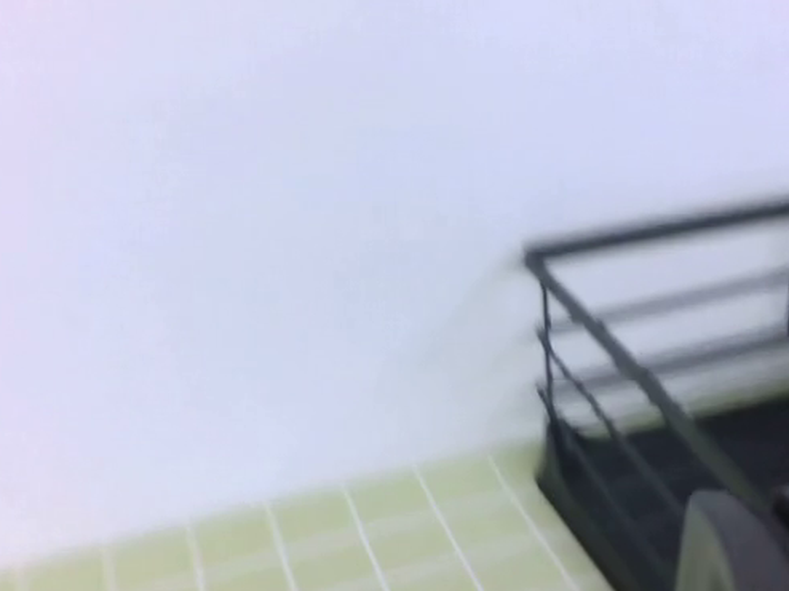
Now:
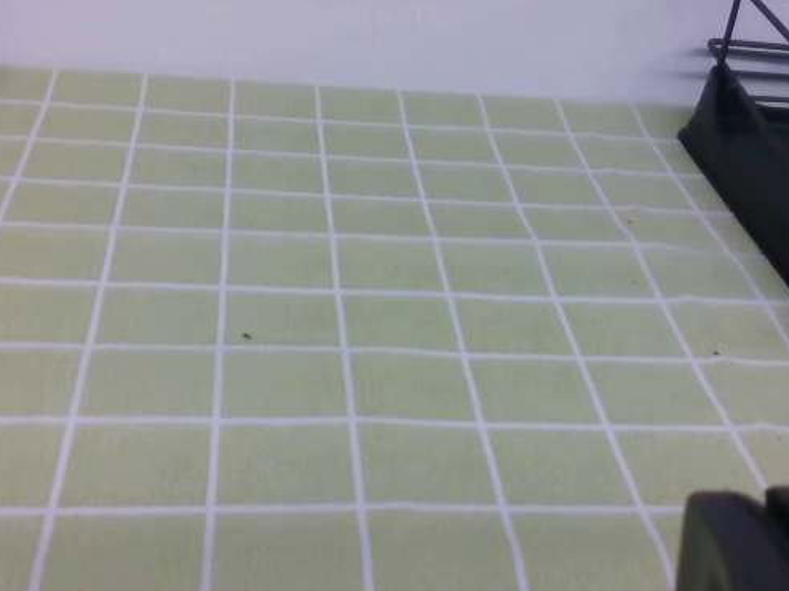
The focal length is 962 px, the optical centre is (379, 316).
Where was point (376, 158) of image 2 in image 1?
out of view
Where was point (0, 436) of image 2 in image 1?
out of view
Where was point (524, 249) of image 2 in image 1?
out of view
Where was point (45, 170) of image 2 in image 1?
out of view
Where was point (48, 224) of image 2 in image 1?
out of view
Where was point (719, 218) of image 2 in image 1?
[592, 587]
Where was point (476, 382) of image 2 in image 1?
out of view
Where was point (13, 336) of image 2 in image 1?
out of view
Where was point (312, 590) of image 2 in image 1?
out of view
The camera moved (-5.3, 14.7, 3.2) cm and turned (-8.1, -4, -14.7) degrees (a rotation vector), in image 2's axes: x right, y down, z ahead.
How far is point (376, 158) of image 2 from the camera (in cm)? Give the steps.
Same point in image 1: out of view, so can't triangulate
Estimated depth ~ 49.0 cm
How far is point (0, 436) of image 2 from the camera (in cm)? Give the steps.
Same point in image 1: out of view, so can't triangulate
Estimated depth ~ 31.6 cm
